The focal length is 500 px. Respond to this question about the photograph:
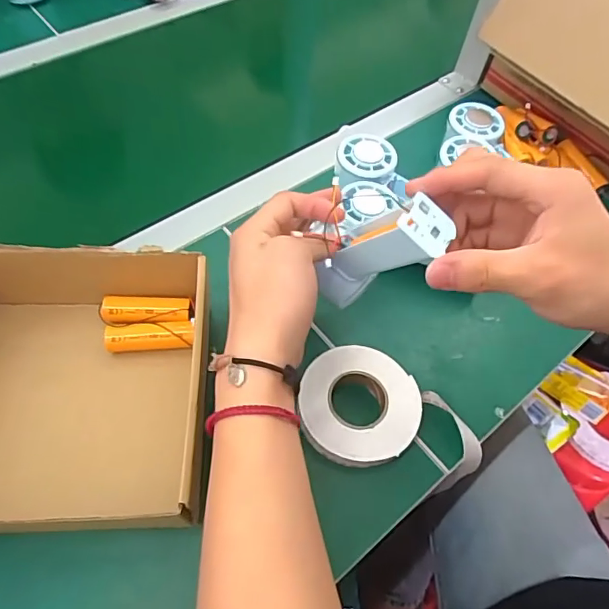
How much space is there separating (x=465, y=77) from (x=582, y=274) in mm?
488

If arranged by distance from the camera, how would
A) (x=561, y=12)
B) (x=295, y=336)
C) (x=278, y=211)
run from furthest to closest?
(x=561, y=12)
(x=278, y=211)
(x=295, y=336)

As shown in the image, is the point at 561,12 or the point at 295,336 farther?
the point at 561,12

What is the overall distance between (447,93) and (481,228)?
0.402m

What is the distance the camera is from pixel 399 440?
1.235ft

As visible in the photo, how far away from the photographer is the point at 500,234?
1.018ft

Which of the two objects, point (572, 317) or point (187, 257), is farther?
point (187, 257)

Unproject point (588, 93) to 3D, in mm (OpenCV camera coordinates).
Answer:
(270, -201, 475)

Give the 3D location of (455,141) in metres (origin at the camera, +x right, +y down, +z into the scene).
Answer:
(0.150, -0.163, 0.498)

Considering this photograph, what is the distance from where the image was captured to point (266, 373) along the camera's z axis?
277 millimetres

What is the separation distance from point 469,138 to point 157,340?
359 millimetres

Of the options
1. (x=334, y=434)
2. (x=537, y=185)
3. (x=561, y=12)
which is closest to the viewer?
(x=537, y=185)

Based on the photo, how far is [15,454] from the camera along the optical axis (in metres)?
0.365

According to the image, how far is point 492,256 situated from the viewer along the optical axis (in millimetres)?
266

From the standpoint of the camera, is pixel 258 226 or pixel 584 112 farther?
pixel 584 112

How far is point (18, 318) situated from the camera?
1.375 feet

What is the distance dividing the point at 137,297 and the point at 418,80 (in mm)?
2180

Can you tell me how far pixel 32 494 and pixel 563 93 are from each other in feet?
1.873

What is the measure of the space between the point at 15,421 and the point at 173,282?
157 mm

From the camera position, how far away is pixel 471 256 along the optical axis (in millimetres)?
268

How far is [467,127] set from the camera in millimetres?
512

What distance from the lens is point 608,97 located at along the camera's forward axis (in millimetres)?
468

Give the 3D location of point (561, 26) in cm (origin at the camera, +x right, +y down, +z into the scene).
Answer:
(24.9, -26.9, 48.1)
